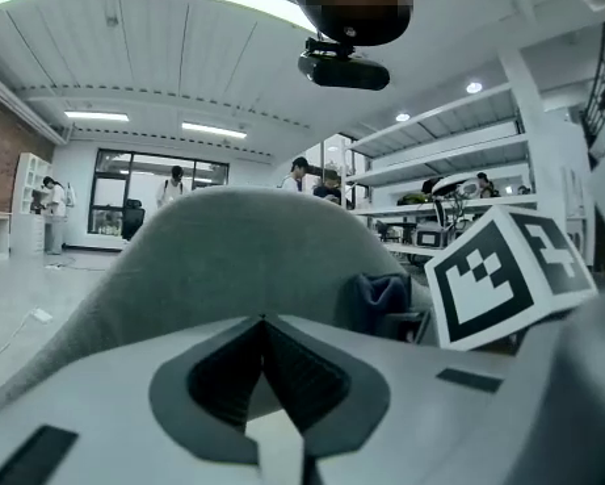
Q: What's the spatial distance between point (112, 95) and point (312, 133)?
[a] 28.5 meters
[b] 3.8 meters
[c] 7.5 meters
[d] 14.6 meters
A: b
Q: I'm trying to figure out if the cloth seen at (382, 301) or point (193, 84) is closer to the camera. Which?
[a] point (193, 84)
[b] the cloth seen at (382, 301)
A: b
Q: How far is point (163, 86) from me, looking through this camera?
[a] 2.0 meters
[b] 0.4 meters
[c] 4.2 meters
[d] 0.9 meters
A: a
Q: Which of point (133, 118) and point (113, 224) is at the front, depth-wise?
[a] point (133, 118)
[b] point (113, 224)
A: a
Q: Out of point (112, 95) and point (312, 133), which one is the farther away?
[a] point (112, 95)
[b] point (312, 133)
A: b
